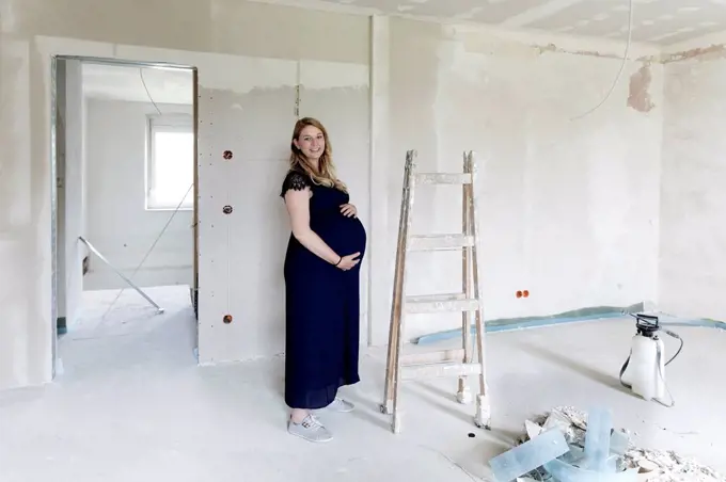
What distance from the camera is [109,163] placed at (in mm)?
7832

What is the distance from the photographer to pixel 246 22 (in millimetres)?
3469

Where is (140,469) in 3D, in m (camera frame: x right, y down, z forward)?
(-0.91, 0.93, 2.22)

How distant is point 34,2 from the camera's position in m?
3.01

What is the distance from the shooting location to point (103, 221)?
25.8ft

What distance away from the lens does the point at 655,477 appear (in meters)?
2.11

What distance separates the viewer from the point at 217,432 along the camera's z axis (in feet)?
8.40

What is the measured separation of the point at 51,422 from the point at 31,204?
1.23 metres

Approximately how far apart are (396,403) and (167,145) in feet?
22.1

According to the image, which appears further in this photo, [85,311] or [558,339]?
[85,311]

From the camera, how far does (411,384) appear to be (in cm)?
318

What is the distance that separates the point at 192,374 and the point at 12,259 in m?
1.20

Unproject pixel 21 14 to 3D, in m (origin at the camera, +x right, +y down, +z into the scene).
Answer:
(-1.86, -1.24, 2.98)

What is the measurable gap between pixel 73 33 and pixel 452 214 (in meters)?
2.75

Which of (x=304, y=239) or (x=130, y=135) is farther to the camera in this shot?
(x=130, y=135)

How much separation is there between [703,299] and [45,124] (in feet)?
16.6

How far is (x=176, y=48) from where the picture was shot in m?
3.33

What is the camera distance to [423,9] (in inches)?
147

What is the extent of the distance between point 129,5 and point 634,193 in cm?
426

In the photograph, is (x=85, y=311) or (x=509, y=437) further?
(x=85, y=311)

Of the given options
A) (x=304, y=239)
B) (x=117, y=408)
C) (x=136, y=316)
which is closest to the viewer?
(x=304, y=239)

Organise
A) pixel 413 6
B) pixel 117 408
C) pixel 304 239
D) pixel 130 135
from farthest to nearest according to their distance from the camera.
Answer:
pixel 130 135, pixel 413 6, pixel 117 408, pixel 304 239

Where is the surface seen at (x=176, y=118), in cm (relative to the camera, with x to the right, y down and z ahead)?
(-274, -179, 800)
